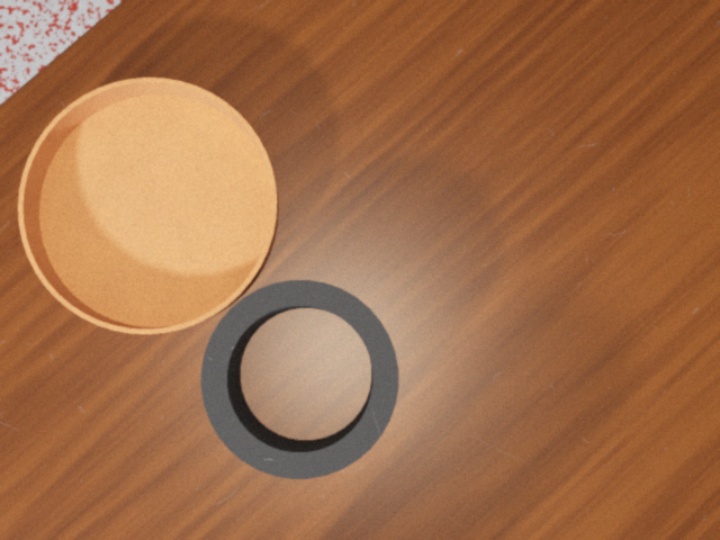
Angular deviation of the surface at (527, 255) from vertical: 90 degrees
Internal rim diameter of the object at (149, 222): 5.4 inches
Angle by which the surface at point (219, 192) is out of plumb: 90 degrees
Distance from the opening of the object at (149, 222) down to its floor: 0.8 inches
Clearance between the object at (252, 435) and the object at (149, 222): 0.2 inches
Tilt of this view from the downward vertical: 4 degrees
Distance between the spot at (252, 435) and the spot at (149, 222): 5.5 inches
